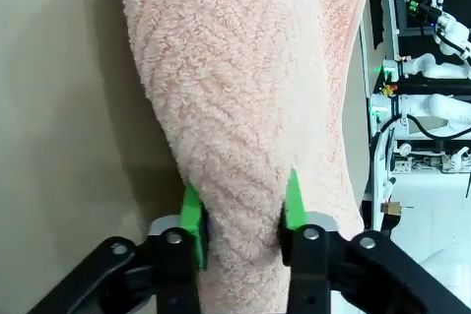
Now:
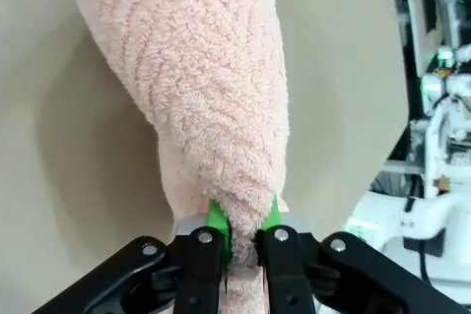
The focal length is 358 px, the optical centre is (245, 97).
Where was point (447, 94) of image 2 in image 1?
[399, 115]
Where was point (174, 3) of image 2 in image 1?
moved
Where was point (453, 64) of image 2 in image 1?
[399, 77]
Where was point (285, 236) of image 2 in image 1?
on the gripper
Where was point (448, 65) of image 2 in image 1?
[394, 78]
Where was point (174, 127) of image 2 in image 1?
moved
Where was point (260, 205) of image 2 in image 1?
moved
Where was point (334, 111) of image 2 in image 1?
hidden
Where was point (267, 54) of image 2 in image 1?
moved
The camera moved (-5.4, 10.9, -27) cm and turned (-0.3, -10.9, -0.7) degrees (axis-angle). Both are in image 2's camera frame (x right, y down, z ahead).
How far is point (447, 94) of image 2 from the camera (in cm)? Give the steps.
Match in image 1: (399, 115)
Lens distortion: too large to triangulate
Estimated depth: about 176.3 cm
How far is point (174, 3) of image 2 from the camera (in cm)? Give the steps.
Match in image 1: it moved, so can't triangulate
Estimated depth: about 11.7 cm
